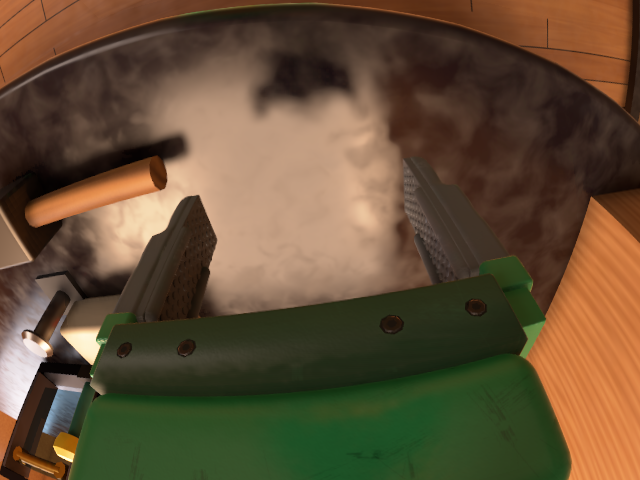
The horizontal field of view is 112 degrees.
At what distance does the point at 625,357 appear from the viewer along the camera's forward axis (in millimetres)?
237

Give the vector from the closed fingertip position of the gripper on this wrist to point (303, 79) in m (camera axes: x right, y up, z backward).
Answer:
(-0.004, 0.099, -0.068)

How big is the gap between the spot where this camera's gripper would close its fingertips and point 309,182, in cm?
12.4

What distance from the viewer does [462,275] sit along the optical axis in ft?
0.274

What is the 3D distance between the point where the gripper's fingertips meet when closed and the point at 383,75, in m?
0.136

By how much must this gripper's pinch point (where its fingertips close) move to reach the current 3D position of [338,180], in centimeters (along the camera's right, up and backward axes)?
(2.3, 3.2, -12.1)

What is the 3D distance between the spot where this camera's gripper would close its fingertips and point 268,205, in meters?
0.138

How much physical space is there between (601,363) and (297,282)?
39.3 centimetres

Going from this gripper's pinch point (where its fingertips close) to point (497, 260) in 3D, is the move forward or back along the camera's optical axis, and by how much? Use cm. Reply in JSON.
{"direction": "back", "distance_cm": 7.3}

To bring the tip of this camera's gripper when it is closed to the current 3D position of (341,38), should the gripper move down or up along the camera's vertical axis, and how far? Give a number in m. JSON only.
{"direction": "up", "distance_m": 0.125}

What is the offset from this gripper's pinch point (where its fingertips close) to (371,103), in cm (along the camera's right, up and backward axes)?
(4.7, 8.6, -8.1)

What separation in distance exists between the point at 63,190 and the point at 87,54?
11.7 centimetres

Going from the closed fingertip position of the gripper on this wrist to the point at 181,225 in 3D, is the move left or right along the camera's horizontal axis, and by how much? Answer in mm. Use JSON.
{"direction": "left", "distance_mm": 49}

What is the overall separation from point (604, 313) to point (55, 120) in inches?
24.14

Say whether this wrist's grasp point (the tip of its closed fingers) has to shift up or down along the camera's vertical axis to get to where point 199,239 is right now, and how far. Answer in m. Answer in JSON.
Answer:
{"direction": "down", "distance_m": 0.018}

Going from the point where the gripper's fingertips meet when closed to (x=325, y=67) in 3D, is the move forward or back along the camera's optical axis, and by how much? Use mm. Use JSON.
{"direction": "forward", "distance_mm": 63}

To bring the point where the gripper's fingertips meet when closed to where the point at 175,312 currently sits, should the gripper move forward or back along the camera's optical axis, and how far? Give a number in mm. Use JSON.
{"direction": "back", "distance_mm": 44}

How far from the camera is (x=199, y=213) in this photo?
14.3cm

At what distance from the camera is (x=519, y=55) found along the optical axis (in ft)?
0.678

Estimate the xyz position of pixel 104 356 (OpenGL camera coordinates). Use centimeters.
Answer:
(-5.2, -2.8, -6.4)
